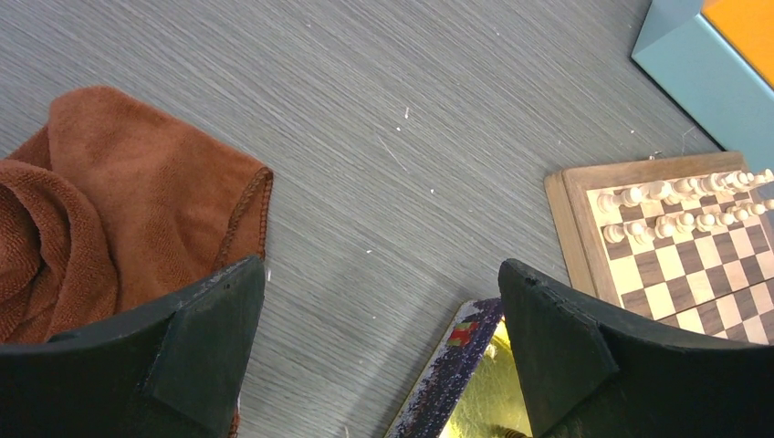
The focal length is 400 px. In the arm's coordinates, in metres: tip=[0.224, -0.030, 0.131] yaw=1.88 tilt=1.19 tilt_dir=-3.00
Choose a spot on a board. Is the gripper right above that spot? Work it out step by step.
Board: at (692, 278)
Going straight down, the gripper lands at: (310, 297)
Offset right in the image ≈ 0.350 m
Offset up in the image ≈ 0.027 m
Image right, in the arm's axes = (cos(yaw), sin(yaw)) = (cos(1.88), sin(1.88)) = (-0.304, 0.953)
Image up, in the arm's axes = (-sin(yaw), cos(yaw)) = (-0.953, -0.304)
Move = offset right * image right + offset up * image up = 0.350 * (-0.304, 0.953) + 0.027 * (-0.953, -0.304) = (-0.132, 0.325) m
Target = tip + move = (0.224, -0.030) + (-0.132, 0.325) = (0.092, 0.295) m
Length of the move = sqrt((-0.132)^2 + 0.325^2) = 0.351 m
Lined up (within 0.02 m)? 0.351 >= 0.02, so no
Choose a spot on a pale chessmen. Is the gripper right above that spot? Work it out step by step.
Pale chessmen: at (611, 201)
Going straight down, the gripper lands at: (310, 297)
Offset right in the image ≈ 0.252 m
Offset up in the image ≈ 0.090 m
Image right, in the arm's axes = (cos(yaw), sin(yaw)) = (cos(1.88), sin(1.88)) = (-0.304, 0.953)
Image up, in the arm's axes = (-sin(yaw), cos(yaw)) = (-0.953, -0.304)
Move = offset right * image right + offset up * image up = 0.252 * (-0.304, 0.953) + 0.090 * (-0.953, -0.304) = (-0.162, 0.213) m
Target = tip + move = (0.224, -0.030) + (-0.162, 0.213) = (0.062, 0.183) m
Length of the move = sqrt((-0.162)^2 + 0.213^2) = 0.268 m
Lined up (within 0.02 m)? 0.268 >= 0.02, so no
